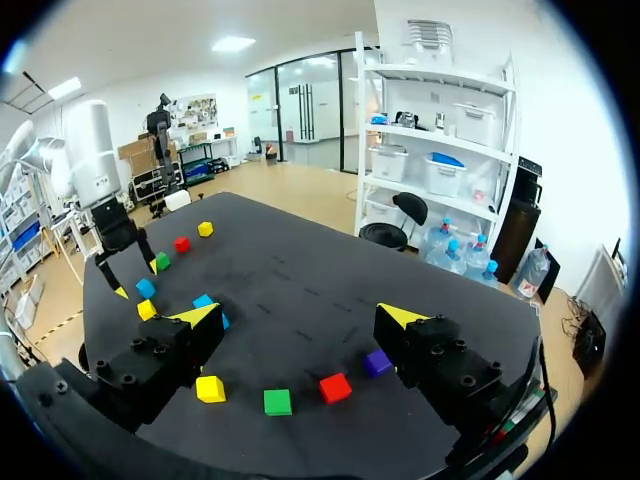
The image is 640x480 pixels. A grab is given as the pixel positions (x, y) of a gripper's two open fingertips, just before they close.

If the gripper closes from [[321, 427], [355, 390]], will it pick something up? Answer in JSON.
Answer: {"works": false, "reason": "slips"}

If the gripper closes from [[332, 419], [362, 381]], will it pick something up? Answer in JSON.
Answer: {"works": false, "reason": "slips"}

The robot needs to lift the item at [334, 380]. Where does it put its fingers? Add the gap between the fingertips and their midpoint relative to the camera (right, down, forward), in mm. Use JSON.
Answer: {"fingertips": [[314, 399], [352, 383]], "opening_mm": 54, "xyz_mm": [37, 203, 210]}

